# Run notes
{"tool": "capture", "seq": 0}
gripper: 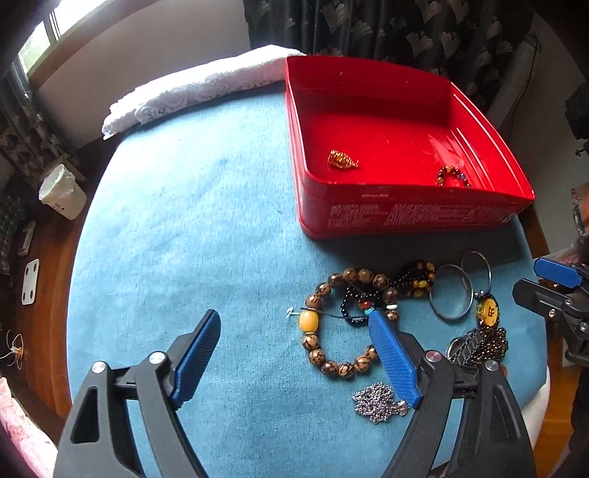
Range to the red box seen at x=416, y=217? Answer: 15.1 cm.
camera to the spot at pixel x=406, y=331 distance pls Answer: 14.7 cm.
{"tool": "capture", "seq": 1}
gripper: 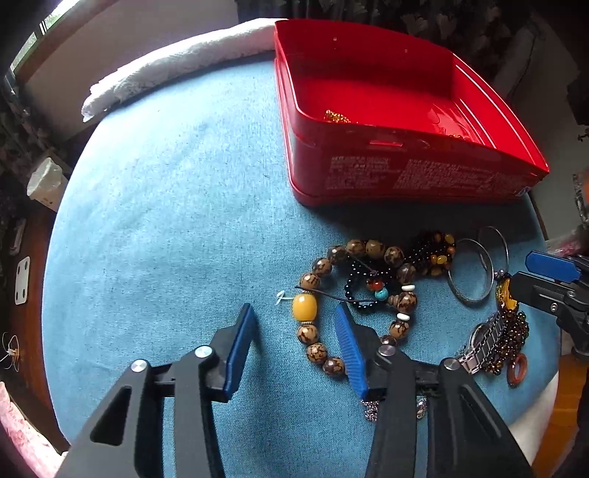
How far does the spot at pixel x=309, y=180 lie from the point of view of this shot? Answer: 11.9 cm.
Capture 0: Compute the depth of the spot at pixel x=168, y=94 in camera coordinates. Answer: 23.4 cm.
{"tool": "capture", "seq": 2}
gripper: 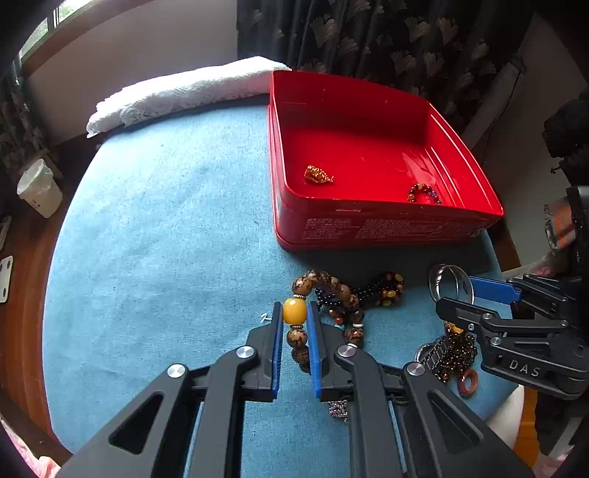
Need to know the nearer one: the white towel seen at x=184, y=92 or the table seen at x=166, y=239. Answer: The table.
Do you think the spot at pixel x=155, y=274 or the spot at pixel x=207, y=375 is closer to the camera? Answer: The spot at pixel x=207, y=375.
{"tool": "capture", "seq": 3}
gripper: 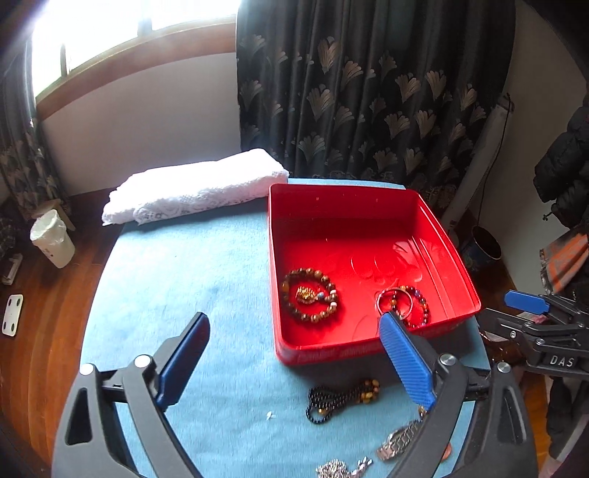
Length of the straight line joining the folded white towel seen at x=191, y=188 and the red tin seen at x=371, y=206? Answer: 29.8 cm.
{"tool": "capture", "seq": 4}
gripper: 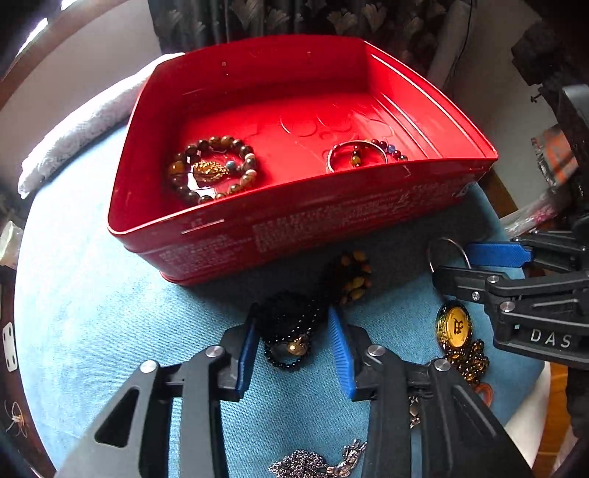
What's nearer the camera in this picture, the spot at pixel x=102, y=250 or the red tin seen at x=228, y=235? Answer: The red tin seen at x=228, y=235.
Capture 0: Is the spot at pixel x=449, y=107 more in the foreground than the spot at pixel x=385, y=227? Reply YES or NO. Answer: NO.
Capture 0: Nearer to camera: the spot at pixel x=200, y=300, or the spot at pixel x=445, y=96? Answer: The spot at pixel x=200, y=300.
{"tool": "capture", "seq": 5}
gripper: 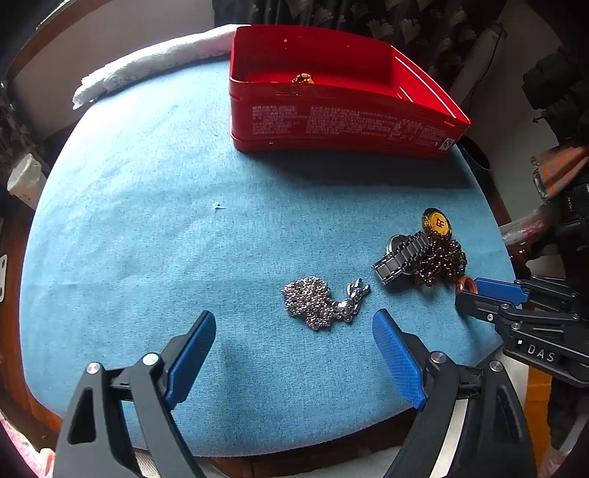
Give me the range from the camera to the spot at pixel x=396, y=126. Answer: 16.6 cm.
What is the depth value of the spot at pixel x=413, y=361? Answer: 6.9 cm.
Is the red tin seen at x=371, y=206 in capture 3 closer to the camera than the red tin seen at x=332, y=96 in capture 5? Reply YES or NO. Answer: NO.
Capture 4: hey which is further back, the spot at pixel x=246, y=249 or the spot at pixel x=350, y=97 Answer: The spot at pixel x=350, y=97.
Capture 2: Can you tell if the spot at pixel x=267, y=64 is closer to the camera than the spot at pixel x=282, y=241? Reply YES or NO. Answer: NO.
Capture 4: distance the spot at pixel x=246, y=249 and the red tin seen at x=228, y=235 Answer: 1.8 cm.
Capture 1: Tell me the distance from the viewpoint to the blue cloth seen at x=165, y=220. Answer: 13.9 cm.
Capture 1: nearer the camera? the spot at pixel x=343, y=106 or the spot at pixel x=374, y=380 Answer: The spot at pixel x=374, y=380.
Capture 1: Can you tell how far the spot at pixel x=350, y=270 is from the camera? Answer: 13.0 cm.
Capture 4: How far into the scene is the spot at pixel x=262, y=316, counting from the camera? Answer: 12.1 cm.
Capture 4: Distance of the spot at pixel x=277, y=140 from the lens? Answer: 17.9 cm.
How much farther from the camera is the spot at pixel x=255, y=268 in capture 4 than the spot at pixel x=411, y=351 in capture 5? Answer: 5.9 cm.
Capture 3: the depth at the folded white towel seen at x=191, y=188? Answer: 33.2 cm.
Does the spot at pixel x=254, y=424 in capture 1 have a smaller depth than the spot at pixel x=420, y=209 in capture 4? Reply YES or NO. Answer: YES.
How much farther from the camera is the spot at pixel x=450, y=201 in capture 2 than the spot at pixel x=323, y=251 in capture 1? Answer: 11.6 cm.
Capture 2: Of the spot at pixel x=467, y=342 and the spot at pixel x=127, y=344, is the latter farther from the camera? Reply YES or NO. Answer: NO.
